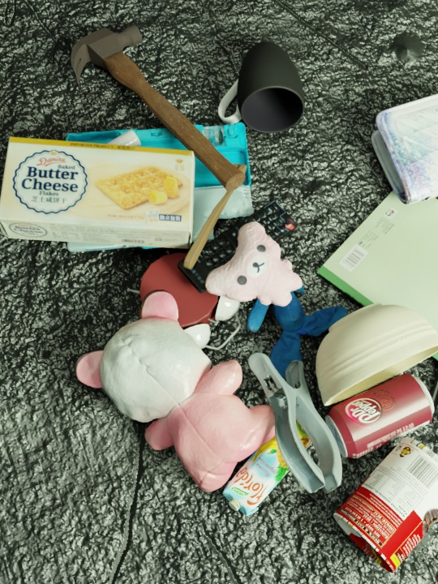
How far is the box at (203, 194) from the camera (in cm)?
92.6
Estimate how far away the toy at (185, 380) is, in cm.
81.4
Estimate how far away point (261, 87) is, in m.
0.935
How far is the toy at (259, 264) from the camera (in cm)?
83.4
